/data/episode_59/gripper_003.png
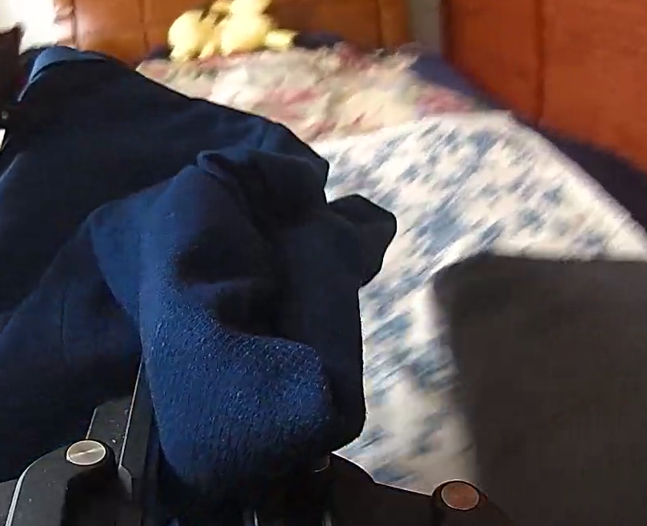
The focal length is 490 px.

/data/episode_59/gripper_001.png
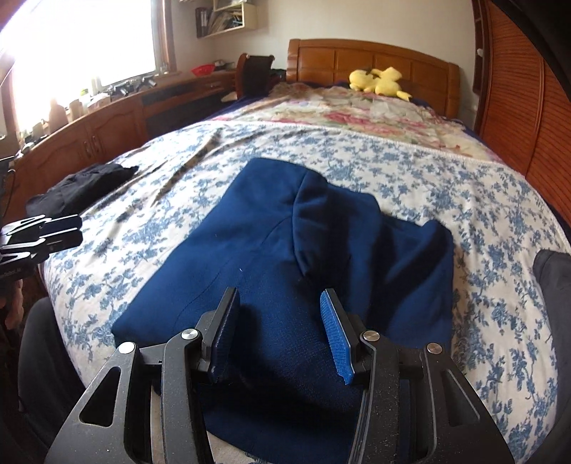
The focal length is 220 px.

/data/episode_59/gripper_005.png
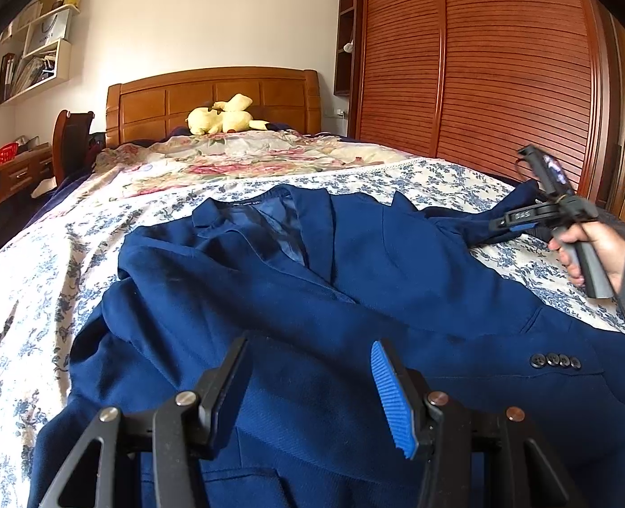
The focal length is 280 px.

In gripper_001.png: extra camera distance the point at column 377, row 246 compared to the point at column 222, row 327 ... 12.6 centimeters
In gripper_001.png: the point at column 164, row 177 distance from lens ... 45.4 centimeters
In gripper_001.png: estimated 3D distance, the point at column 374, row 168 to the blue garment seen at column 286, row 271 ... 40.8 centimeters
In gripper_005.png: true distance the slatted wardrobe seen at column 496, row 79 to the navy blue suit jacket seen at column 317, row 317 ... 107.0 centimeters
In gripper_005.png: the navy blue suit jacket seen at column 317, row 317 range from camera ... 21.9 centimeters
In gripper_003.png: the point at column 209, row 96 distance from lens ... 143.0 centimeters
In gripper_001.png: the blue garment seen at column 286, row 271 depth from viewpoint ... 15.5 centimeters
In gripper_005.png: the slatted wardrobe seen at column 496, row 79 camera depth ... 68.1 centimeters
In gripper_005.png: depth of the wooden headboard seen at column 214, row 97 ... 148.4 centimeters
